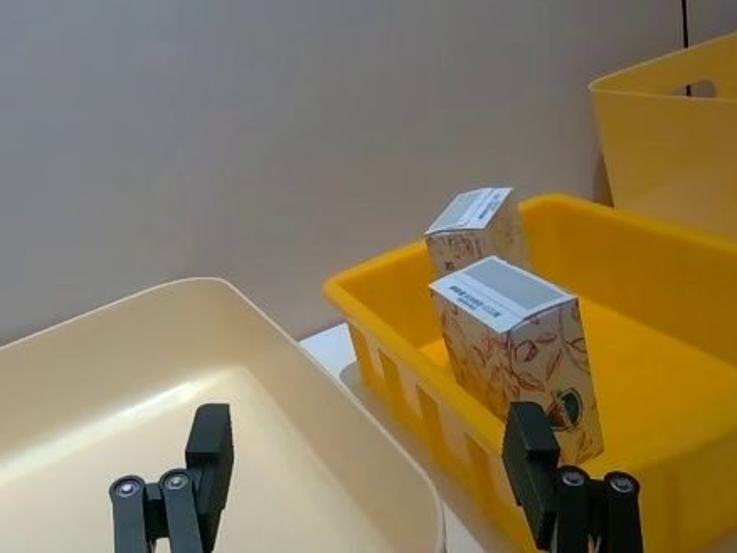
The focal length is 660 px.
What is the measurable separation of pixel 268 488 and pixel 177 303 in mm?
162

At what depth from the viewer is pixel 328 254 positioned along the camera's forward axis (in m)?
0.50

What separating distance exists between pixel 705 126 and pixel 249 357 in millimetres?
328

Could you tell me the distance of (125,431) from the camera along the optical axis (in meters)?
0.44

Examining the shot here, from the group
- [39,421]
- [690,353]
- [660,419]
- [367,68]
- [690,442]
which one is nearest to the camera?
[690,442]

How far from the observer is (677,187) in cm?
47.0

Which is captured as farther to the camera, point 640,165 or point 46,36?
point 640,165

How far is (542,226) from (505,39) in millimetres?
156

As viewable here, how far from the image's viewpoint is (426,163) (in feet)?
1.69

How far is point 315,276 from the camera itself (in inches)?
19.87

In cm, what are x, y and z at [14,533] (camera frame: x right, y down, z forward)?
(-20.3, 14.8, 36.6)

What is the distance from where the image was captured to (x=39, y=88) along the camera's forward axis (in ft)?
1.30

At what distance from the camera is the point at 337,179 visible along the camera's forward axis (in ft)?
1.60

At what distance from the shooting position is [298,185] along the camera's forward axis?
47.8 cm

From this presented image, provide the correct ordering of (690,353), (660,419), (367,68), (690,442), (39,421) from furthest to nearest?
(367,68)
(39,421)
(690,353)
(660,419)
(690,442)

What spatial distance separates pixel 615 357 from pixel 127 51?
347mm

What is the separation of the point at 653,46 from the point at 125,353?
1.611ft

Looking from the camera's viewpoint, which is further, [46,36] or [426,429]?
[46,36]

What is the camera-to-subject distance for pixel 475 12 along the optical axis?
1.626 feet

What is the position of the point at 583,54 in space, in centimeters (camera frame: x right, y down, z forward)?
(17.2, -17.8, 54.4)

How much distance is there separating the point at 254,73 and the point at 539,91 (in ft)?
0.76

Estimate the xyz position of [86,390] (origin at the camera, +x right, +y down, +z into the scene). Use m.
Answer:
(-0.192, 0.078, 0.442)

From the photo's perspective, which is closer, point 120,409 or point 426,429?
point 426,429
